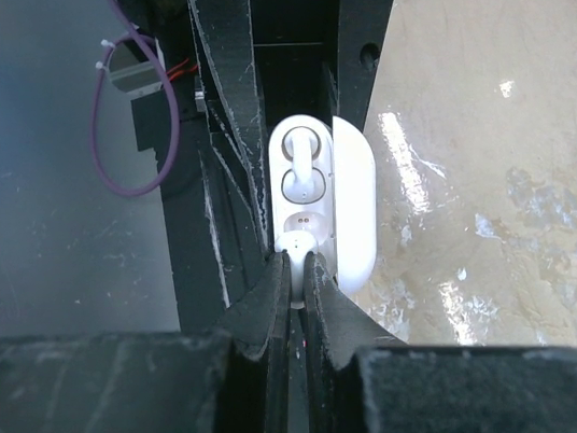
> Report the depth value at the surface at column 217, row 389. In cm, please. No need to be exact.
The range from the camera to the surface at column 217, row 389 is 3 cm.
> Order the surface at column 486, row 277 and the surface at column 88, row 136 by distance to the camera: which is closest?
Comparing the surface at column 486, row 277 and the surface at column 88, row 136, the smaller distance from the camera belongs to the surface at column 486, row 277.
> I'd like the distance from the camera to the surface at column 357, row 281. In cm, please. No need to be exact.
The camera's distance to the surface at column 357, row 281 comes out to 15 cm.
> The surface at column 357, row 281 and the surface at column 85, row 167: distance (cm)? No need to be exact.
A string stretched from the surface at column 357, row 281 to the surface at column 85, row 167 would measure 41 cm.
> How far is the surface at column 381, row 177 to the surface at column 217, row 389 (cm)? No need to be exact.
The direct distance between the surface at column 381, row 177 and the surface at column 217, row 389 works out to 39 cm.
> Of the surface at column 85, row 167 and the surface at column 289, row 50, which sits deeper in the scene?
Looking at the surface at column 85, row 167 and the surface at column 289, row 50, the one further back is the surface at column 85, row 167.
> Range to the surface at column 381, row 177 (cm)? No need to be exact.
In this image, the depth of the surface at column 381, row 177 is roughly 40 cm.
